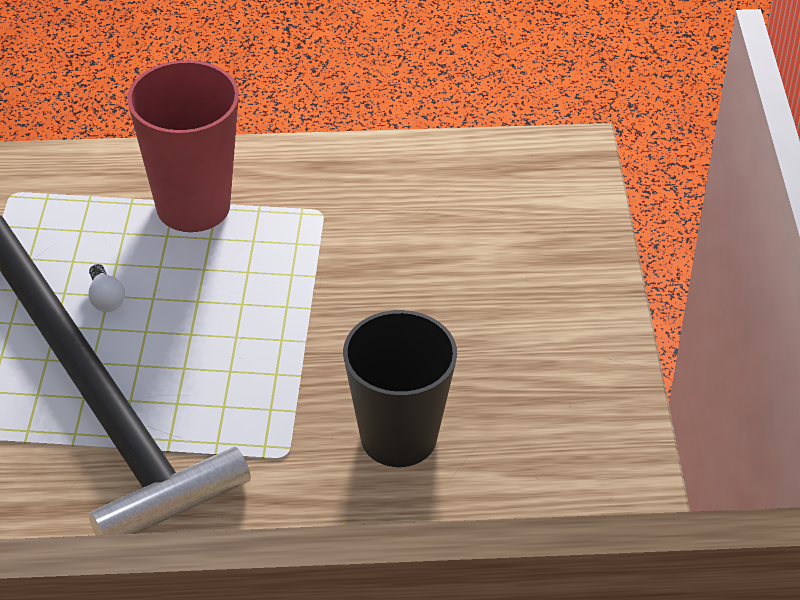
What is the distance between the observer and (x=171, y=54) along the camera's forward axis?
3.083 meters

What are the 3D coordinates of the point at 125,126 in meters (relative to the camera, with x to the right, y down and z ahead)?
(-0.417, -0.264, 2.964)

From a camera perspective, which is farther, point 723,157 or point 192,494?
point 723,157

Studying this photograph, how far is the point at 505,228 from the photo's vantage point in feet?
5.034

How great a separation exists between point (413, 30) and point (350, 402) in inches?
70.68

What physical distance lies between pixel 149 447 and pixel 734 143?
0.552 metres

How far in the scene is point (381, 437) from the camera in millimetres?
1341

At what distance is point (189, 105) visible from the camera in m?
1.514

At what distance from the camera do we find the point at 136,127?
1457 millimetres

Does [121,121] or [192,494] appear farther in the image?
[121,121]

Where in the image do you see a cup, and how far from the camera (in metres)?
[399, 366], 1.376 metres

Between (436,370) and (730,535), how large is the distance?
1.819 feet

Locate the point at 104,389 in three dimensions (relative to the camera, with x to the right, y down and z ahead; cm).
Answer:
(-20.9, 6.3, 137.9)

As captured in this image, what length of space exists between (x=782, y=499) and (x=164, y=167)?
52.6cm

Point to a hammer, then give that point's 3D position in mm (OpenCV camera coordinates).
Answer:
(116,413), at (-198, 79, 1364)

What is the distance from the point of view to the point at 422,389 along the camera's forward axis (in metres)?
1.298

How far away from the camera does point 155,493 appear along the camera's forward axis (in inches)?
51.76

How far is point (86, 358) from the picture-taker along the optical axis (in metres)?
1.399
